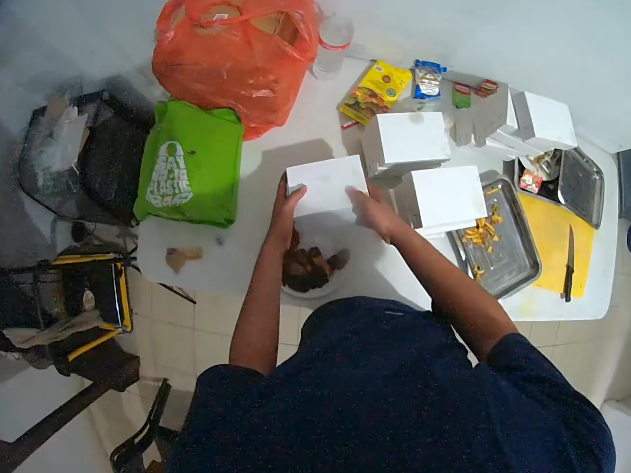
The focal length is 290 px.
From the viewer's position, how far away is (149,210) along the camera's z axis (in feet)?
2.097

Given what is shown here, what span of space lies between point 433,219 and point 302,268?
0.342m

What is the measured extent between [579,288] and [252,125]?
1.231 m

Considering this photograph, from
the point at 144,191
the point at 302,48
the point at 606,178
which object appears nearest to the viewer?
the point at 302,48

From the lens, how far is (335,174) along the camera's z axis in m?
0.598

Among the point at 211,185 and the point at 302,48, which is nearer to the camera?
the point at 302,48

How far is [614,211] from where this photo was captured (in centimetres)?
73.8

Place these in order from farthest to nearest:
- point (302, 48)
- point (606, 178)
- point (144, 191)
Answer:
1. point (606, 178)
2. point (144, 191)
3. point (302, 48)

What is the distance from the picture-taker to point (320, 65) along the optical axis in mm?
746

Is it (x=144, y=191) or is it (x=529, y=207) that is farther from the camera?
(x=529, y=207)

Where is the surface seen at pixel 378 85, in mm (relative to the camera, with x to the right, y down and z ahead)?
(163, -432, 735)

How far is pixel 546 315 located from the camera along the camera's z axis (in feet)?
2.318

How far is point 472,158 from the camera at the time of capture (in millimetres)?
783

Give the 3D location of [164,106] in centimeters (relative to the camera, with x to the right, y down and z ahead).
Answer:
(-40.1, -32.8, 62.0)

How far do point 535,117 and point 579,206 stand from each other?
0.536 meters

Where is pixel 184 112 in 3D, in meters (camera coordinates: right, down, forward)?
(-0.340, -0.308, 0.631)

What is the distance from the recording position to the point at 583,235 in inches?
28.70

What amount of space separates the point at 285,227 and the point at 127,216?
85.1cm

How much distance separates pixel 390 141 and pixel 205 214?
471 mm

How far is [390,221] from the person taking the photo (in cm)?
51.7

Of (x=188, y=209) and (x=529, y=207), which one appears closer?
(x=188, y=209)

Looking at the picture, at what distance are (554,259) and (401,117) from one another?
2.351 feet

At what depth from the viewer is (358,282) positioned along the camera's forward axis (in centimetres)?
71.4
